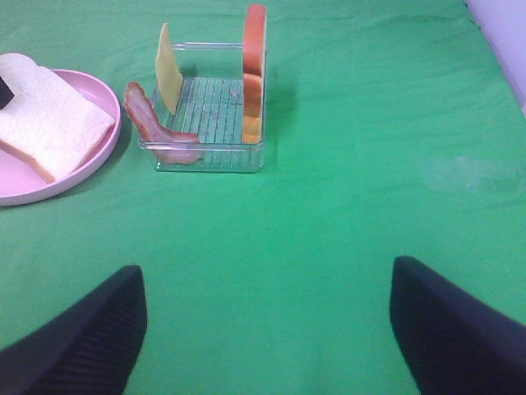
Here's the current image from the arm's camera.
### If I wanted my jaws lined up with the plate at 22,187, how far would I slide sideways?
252 millimetres left.

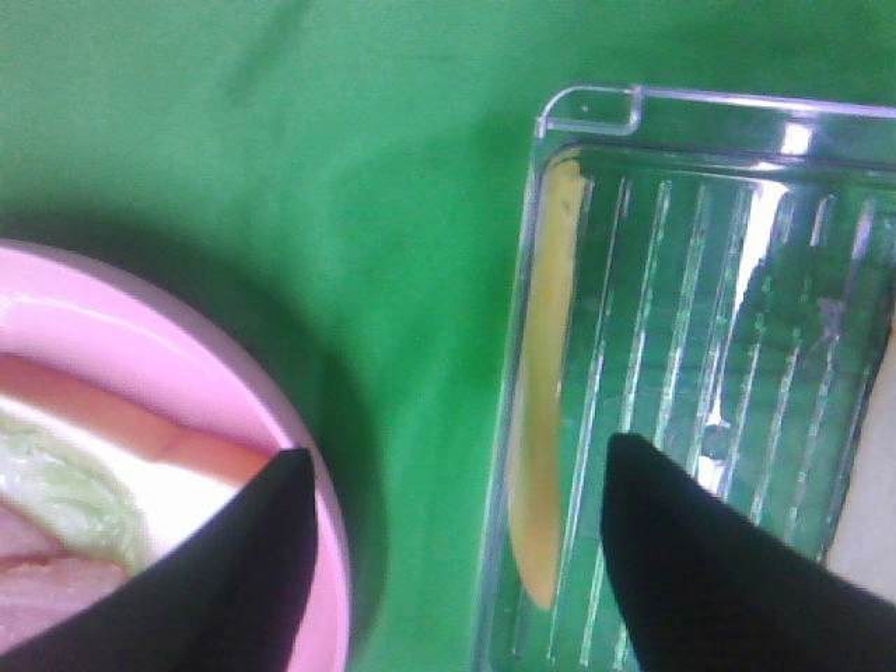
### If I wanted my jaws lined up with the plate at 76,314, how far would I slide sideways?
112 millimetres left.

